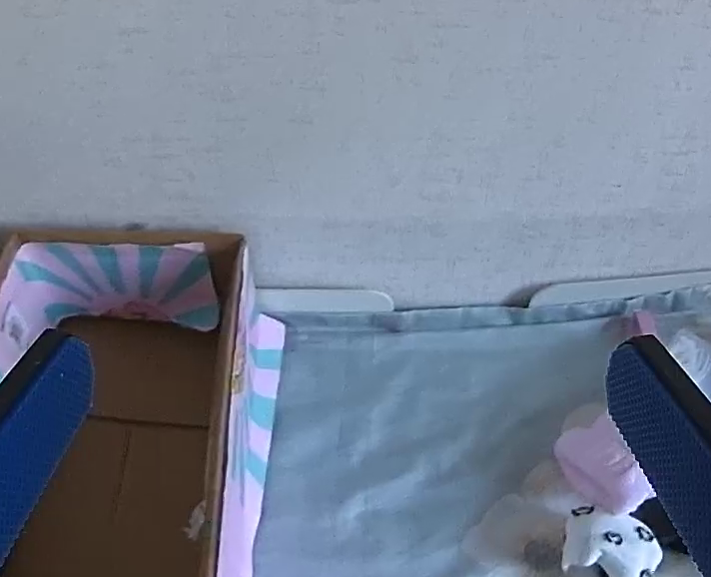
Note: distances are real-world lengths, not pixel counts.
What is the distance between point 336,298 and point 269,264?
0.200 feet

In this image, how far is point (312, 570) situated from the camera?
0.375m

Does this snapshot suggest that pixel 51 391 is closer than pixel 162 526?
Yes

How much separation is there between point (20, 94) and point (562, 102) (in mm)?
344

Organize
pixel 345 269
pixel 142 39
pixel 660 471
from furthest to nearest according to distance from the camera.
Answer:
pixel 345 269
pixel 142 39
pixel 660 471

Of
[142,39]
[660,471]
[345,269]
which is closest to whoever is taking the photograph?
[660,471]

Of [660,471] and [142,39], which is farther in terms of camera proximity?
[142,39]

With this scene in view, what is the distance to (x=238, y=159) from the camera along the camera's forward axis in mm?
386

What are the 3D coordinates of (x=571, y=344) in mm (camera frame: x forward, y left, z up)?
(486, -174, -50)

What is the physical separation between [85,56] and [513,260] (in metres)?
0.324

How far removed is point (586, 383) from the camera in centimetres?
46.5

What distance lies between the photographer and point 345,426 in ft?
1.450

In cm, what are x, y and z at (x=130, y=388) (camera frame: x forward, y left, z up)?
(44.5, 16.7, -8.0)

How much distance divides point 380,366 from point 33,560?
0.967ft

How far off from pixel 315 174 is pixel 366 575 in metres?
0.263

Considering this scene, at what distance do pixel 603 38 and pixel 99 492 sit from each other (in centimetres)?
43.4

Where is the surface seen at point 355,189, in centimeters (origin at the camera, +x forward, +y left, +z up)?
(40.1, 0.0, 6.4)

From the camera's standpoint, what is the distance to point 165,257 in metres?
0.439

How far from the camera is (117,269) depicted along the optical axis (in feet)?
1.484

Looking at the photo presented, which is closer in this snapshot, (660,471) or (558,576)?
(660,471)

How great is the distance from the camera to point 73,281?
1.519 feet

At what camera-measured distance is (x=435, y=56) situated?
330 mm

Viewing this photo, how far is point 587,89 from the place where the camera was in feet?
1.108
